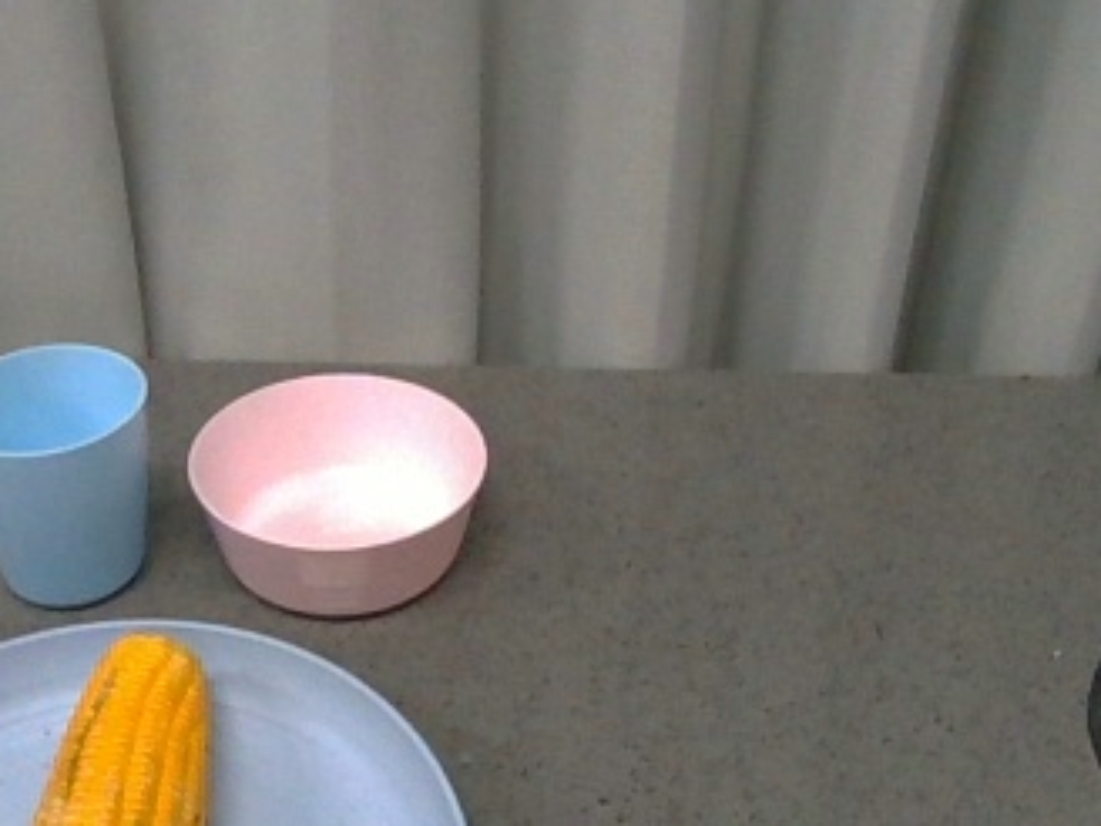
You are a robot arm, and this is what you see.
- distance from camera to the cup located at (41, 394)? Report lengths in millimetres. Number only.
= 538
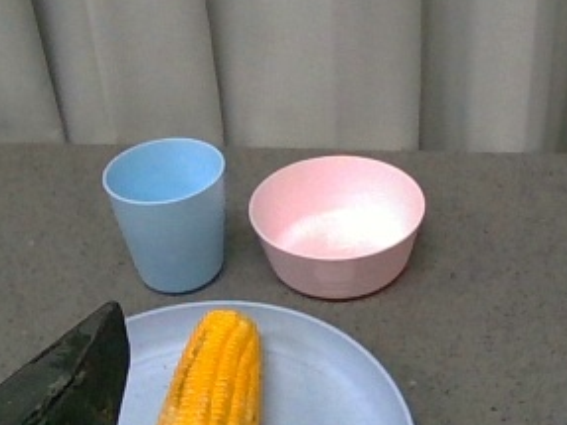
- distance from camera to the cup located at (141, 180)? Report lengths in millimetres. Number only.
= 528
